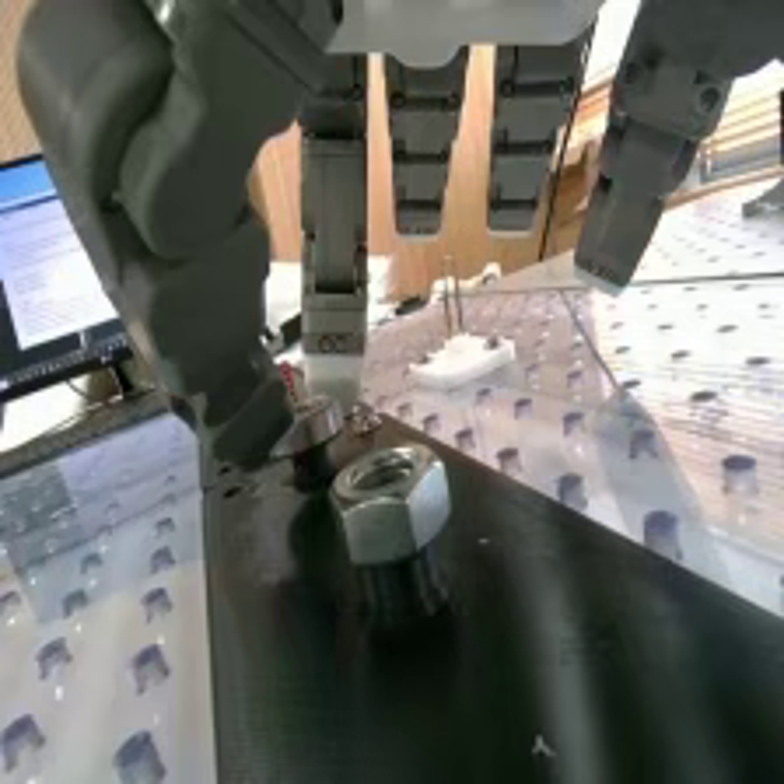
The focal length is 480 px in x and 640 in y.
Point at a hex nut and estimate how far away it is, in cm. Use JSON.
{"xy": [390, 505], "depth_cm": 7.4}
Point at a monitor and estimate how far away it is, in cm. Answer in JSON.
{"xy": [57, 323], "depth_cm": 89.9}
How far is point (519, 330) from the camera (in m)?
0.260
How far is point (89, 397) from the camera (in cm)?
114.4
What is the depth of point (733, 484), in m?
0.095
